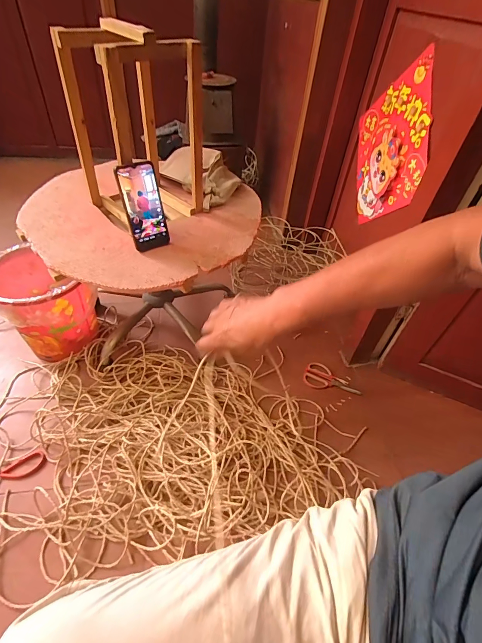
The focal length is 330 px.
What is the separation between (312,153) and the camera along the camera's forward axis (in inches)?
48.43

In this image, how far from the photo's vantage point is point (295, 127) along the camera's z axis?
125.2 cm

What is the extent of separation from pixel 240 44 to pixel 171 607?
5.586ft

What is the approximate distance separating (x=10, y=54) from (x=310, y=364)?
177.3cm

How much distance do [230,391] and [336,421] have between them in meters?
0.294

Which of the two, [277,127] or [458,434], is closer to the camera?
[458,434]

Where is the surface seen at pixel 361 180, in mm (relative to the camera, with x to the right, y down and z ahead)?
(379, -442, 1040)

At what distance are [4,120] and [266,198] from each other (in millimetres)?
1301

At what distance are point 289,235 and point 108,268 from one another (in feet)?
2.393

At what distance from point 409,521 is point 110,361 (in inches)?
31.35

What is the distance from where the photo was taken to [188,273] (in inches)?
25.94

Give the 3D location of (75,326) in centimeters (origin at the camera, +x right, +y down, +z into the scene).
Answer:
(-43.9, 1.2, 87.6)

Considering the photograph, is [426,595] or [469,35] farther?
[469,35]

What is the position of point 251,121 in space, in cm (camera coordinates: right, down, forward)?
(5.0, -94.7, 156.5)

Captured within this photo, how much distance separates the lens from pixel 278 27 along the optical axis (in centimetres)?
121.0

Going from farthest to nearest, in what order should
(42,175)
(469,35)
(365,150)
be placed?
1. (42,175)
2. (365,150)
3. (469,35)

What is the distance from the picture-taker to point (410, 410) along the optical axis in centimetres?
94.3

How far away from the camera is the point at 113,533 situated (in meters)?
0.670

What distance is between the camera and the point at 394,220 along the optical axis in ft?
2.860

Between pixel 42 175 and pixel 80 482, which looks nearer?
pixel 80 482

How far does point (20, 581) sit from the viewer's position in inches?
24.09

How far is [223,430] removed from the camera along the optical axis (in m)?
0.816

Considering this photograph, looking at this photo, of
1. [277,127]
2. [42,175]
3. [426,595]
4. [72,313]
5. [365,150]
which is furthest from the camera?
[42,175]
